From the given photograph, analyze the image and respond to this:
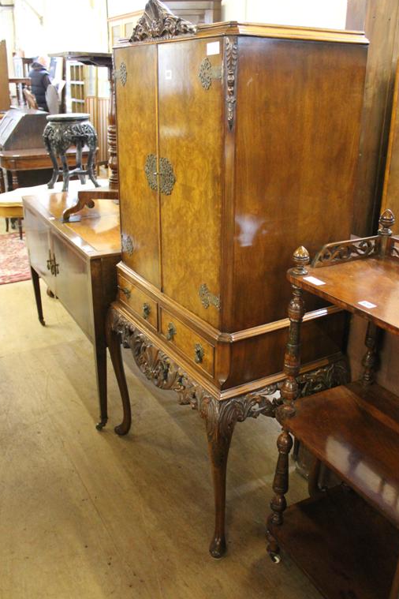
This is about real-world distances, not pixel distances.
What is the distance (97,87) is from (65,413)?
5.22 m

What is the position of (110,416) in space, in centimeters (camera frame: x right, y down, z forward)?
(-44, 58, 265)

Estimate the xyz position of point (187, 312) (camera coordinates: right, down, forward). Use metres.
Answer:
(-0.04, 0.04, 1.72)

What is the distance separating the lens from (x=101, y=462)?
91.3 inches

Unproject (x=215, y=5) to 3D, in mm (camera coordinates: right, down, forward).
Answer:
(124, -2254, 4066)

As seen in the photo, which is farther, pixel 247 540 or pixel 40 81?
pixel 40 81

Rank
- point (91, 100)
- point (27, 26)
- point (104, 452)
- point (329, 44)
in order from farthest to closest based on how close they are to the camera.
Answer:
1. point (27, 26)
2. point (91, 100)
3. point (104, 452)
4. point (329, 44)

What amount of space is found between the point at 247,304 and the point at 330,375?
48 cm

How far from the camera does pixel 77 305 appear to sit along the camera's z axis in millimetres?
2486

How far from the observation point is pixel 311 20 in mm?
3263

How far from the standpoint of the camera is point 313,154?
1523 millimetres

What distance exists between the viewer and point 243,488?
7.07 ft

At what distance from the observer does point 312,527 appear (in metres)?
1.74

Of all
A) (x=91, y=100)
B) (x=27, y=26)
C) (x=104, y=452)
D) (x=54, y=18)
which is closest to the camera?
(x=104, y=452)

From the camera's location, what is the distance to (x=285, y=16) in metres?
3.47

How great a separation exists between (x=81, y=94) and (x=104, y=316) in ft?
19.5

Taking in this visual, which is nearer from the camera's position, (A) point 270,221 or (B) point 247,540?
(A) point 270,221

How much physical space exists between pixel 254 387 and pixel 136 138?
3.09 ft

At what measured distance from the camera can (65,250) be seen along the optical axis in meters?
2.50

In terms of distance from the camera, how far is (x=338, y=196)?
5.35 ft

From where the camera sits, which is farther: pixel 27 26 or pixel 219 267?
pixel 27 26

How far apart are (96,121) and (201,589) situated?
17.8 feet

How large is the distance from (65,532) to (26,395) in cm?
102
